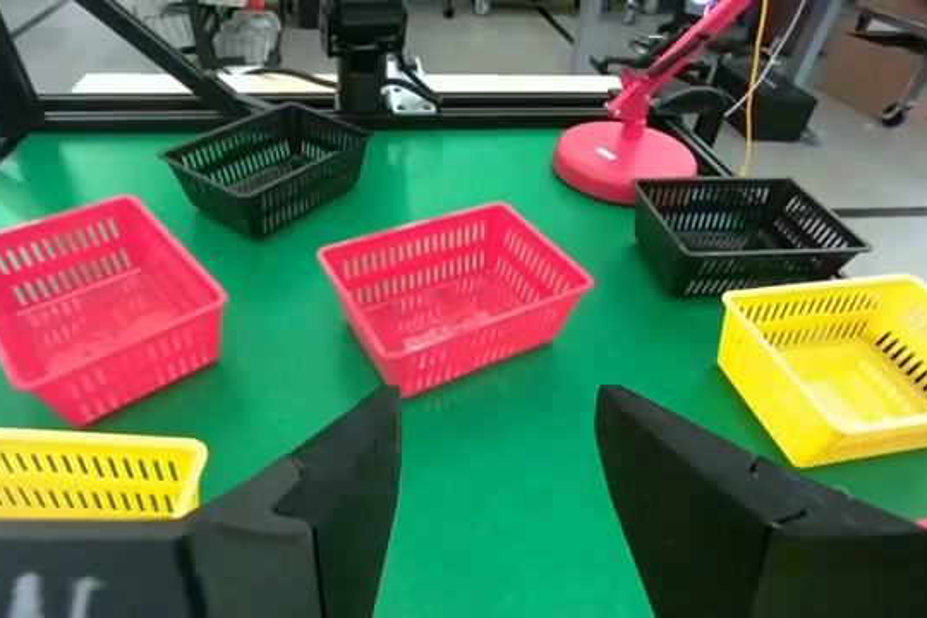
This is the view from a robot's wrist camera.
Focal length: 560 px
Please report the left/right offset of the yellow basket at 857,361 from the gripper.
11.1 inches right.
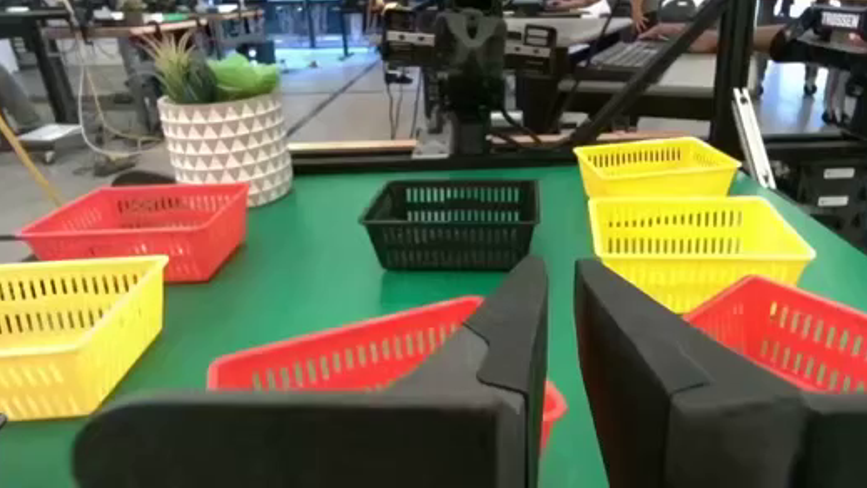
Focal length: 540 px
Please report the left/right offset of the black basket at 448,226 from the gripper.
2.4 inches left.
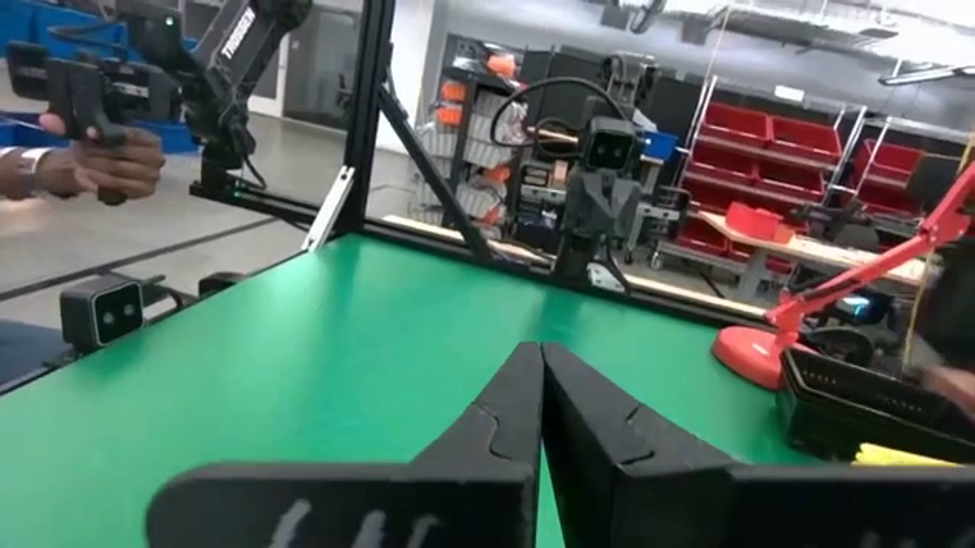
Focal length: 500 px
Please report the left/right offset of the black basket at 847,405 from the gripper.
11.5 inches right.
